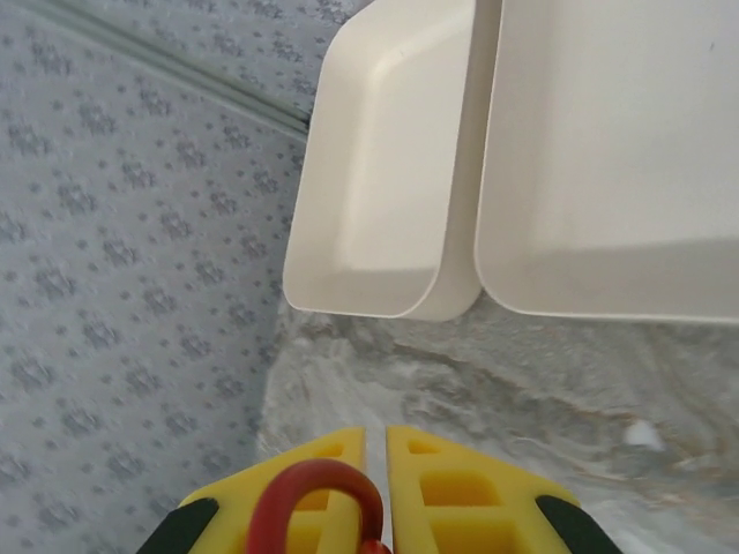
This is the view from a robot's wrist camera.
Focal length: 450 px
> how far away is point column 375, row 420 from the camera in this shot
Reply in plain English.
Relative to the camera, point column 375, row 420 sits at a depth of 48.4 centimeters.
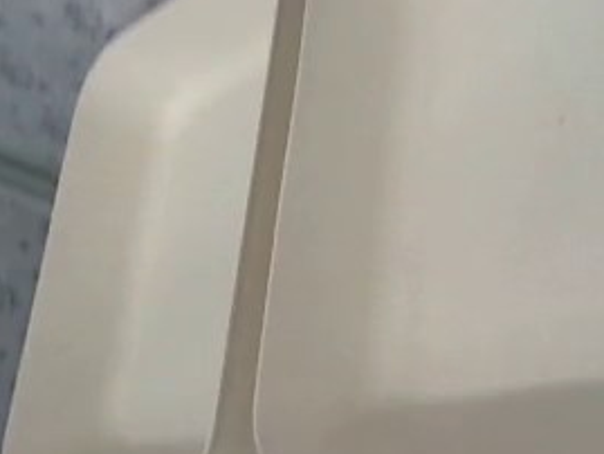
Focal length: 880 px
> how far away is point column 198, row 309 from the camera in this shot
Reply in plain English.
Relative to the camera, point column 198, row 309 sits at a depth of 62.9 centimeters.
